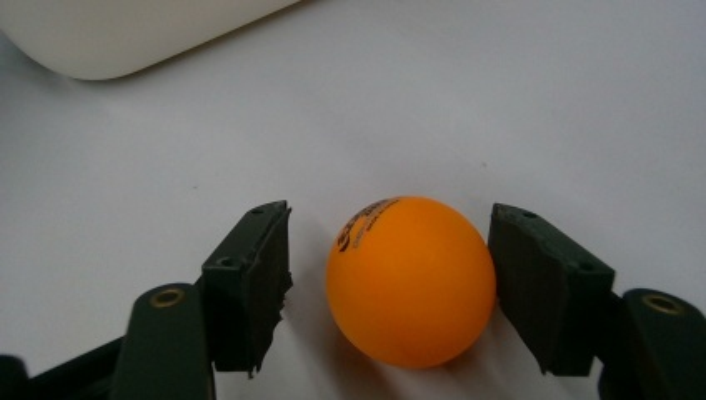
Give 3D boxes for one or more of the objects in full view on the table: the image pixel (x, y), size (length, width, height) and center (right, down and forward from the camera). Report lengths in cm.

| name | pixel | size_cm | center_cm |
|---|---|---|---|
| orange ping pong ball | [412, 282] | [3.5, 3.4, 3.8] | [1.3, 2.3, 8.8] |

